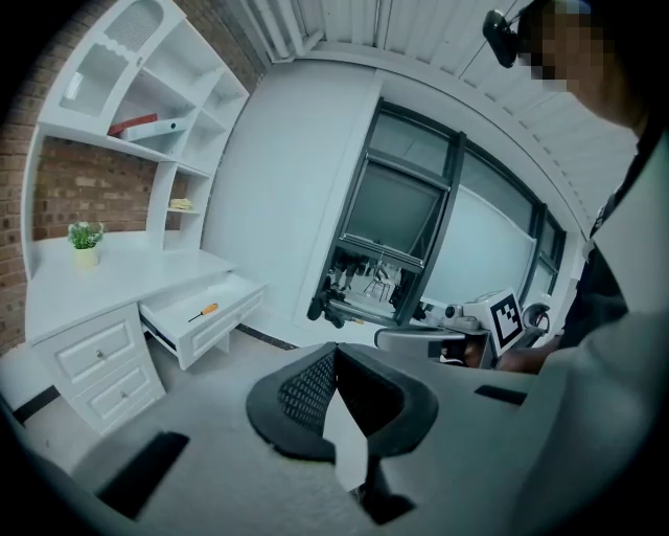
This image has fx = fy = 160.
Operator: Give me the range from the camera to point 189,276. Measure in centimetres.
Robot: 56.4cm
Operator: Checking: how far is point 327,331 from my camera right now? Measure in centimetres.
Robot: 127.5cm
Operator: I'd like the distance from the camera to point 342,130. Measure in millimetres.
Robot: 990mm
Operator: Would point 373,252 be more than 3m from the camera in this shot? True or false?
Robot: False
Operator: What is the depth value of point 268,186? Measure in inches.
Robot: 42.7in
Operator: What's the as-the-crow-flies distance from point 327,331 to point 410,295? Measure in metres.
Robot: 0.875m
